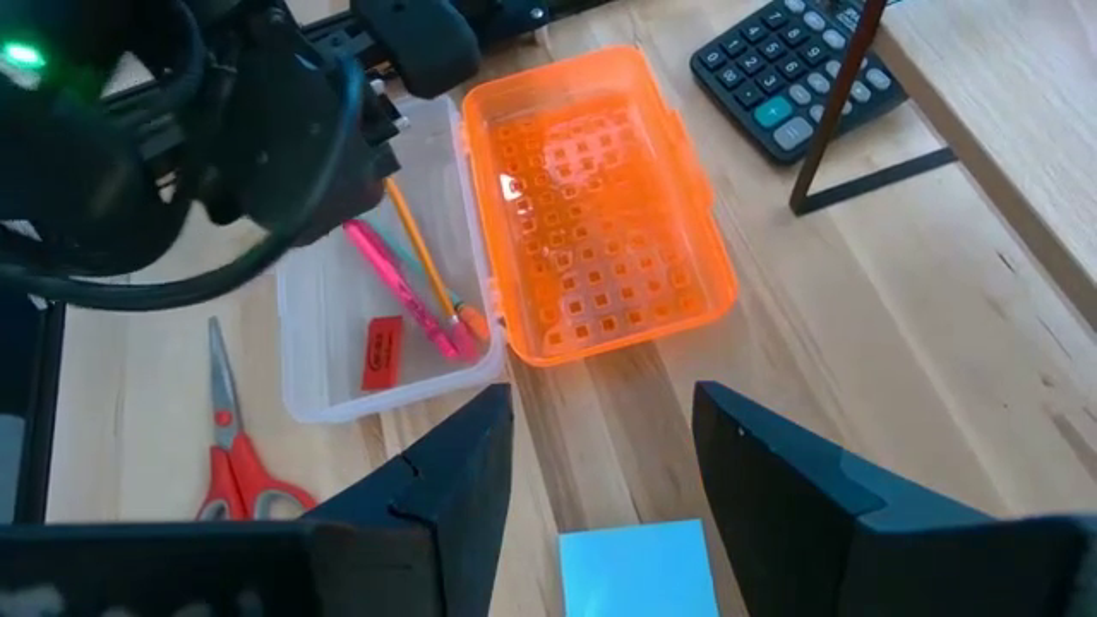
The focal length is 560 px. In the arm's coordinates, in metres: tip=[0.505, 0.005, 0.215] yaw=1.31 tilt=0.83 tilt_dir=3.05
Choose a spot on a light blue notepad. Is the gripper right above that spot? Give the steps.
Light blue notepad: at (638, 575)
Spot straight below the gripper: (646, 515)
Gap right in the image ~ -0.006 m
Gap up in the image ~ -0.029 m
Image right, in the arm's axes = (cos(yaw), sin(yaw)) = (cos(1.31), sin(1.31)) = (0.258, 0.966)
Image up, in the arm's axes = (-sin(yaw), cos(yaw)) = (-0.966, 0.258)
Move = gap right * image right + gap up * image up = -0.006 * (0.258, 0.966) + (-0.029) * (-0.966, 0.258) = (0.026, -0.013) m
Goal = tip + move = (0.505, 0.005) + (0.026, -0.013) = (0.531, -0.008) m
Length of the move = sqrt(0.026**2 + (-0.013)**2) = 0.029 m
Lined up (within 0.02 m)? 0.029 >= 0.02, so no
